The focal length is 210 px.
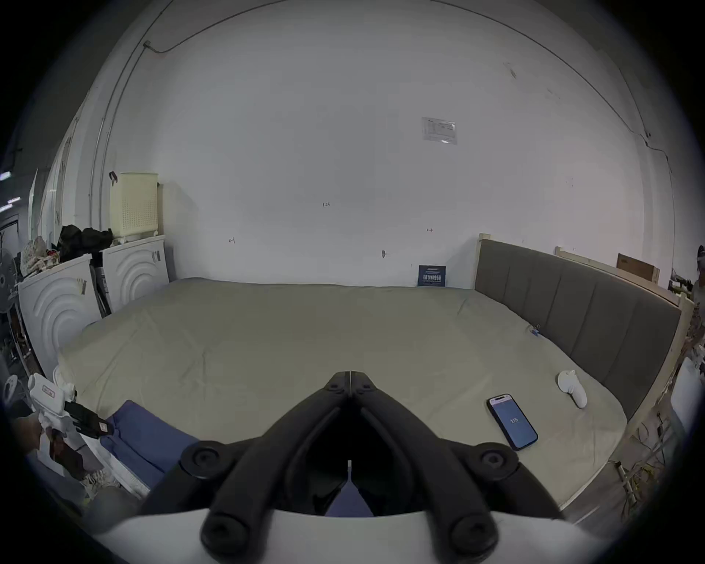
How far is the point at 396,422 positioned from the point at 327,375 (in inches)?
18.27

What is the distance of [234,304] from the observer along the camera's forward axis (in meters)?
0.874

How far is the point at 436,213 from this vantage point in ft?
3.730

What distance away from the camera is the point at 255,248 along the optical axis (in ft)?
4.048

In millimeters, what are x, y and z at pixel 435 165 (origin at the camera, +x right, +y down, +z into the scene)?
(492, -698, 1054)

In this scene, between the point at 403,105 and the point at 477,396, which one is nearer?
the point at 477,396

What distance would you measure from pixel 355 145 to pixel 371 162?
0.143 metres

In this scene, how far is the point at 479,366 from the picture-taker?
47.8cm

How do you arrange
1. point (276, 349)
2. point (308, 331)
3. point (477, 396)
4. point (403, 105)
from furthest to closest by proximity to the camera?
1. point (403, 105)
2. point (308, 331)
3. point (276, 349)
4. point (477, 396)

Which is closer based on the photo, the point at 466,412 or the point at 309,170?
the point at 466,412

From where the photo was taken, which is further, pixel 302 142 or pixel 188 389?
pixel 302 142

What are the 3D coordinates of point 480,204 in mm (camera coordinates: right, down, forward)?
(810, -491, 1101)

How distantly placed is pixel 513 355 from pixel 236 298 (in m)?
1.170

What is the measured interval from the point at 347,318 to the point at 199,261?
4.099ft

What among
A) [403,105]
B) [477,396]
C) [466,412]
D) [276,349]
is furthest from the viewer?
[403,105]

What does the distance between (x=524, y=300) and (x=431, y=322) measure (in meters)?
0.425

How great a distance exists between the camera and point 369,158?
3.493 ft

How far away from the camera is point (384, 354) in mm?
570

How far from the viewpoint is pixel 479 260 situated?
1096mm

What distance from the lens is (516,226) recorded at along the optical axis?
1.117 m

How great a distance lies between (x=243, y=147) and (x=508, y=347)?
1698 mm

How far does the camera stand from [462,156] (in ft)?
3.356

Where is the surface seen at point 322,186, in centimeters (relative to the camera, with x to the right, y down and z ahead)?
(-17.4, -55.7, 112.1)
